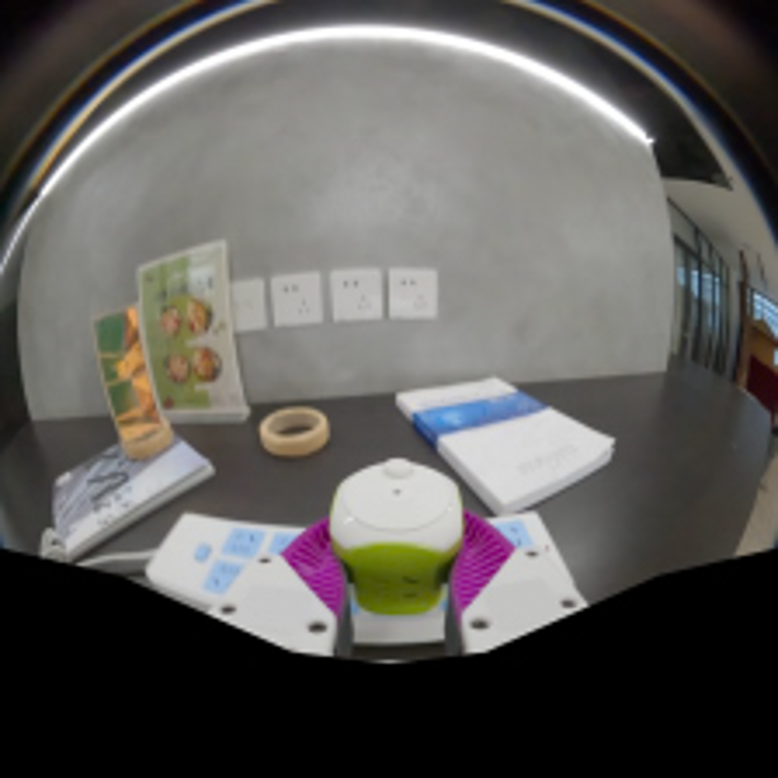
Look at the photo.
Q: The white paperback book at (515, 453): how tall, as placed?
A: About 24mm
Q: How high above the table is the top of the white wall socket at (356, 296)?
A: About 228mm
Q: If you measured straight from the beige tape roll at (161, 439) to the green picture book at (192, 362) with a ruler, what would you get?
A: About 152mm
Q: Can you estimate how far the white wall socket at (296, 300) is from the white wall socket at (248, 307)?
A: About 90mm
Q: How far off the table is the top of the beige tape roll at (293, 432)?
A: About 27mm
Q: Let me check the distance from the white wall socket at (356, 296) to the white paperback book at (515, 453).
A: About 359mm
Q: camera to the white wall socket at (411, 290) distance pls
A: About 519mm
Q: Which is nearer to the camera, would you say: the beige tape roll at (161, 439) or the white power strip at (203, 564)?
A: The white power strip
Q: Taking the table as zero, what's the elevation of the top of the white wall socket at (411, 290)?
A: About 227mm
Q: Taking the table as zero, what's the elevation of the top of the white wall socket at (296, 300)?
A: About 225mm
